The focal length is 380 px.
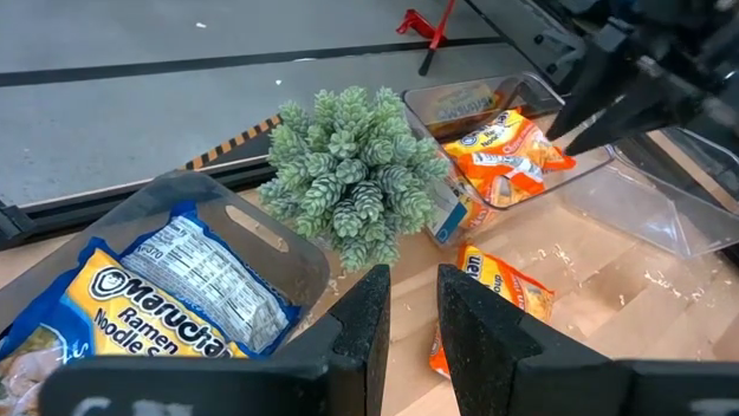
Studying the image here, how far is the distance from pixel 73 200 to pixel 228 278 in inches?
5.95

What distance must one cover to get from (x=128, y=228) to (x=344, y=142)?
6.34 inches

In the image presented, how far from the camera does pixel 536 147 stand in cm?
41.3

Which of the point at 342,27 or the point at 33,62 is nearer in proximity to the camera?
the point at 33,62

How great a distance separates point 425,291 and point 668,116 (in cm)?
24.4

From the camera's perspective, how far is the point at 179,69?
1650 mm

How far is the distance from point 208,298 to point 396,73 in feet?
6.708

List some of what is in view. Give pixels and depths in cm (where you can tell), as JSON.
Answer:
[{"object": "blue-and-yellow packet", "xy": [172, 304], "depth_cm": 23.6}, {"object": "clear bin", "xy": [468, 108]}]

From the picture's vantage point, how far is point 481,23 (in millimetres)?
2793

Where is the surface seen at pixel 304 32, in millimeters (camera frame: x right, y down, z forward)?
(-353, -955, 2092)

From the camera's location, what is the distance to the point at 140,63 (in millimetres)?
1602

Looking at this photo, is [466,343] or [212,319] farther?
[212,319]

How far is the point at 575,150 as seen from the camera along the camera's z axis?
30.9cm

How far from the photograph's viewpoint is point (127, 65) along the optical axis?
1.570 m

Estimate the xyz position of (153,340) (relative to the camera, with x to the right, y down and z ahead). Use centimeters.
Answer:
(-12.2, 7.5, 21.6)

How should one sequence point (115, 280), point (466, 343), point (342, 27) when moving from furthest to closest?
point (342, 27) → point (115, 280) → point (466, 343)

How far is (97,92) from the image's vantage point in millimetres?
1449

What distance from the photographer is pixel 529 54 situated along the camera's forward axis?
2719 millimetres
